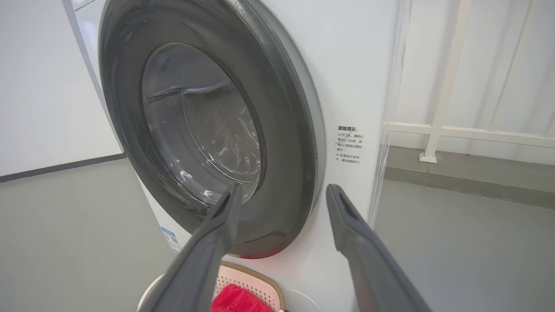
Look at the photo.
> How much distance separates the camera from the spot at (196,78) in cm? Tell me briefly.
The depth is 35.1 cm.
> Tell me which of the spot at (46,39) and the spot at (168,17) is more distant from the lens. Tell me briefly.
That would be the spot at (46,39).
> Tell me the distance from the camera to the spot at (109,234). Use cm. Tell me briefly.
Roughly 77.8 cm.
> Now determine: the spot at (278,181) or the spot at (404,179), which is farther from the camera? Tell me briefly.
The spot at (404,179) is further away.
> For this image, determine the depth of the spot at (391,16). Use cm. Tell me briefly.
Roughly 18.0 cm.
